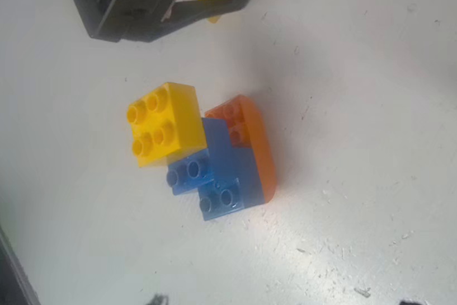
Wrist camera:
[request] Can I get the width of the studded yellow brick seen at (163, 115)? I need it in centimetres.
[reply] Around 3.5 cm
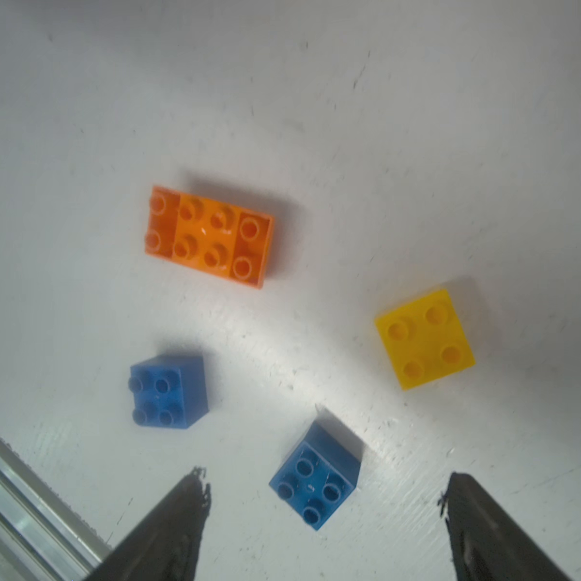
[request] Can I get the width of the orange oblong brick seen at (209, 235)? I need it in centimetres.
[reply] Around 3.0 cm
